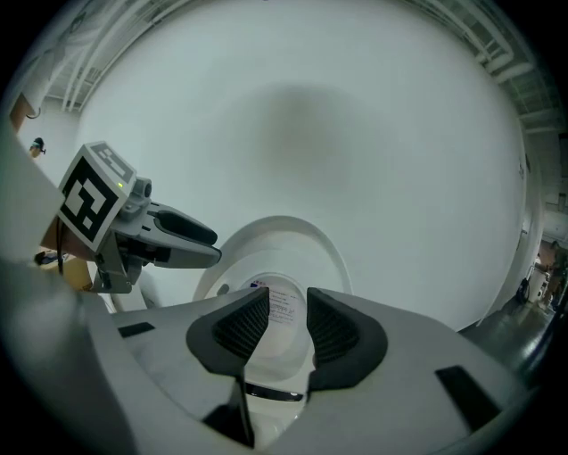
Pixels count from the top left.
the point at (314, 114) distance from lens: 28.5 cm.
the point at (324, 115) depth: 28.3 cm.
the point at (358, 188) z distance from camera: 31.3 cm.
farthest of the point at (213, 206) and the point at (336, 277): The point at (213, 206).
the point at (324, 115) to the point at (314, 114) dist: 2.6 cm.
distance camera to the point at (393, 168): 28.9 cm.
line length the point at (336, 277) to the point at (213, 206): 37.6 cm.
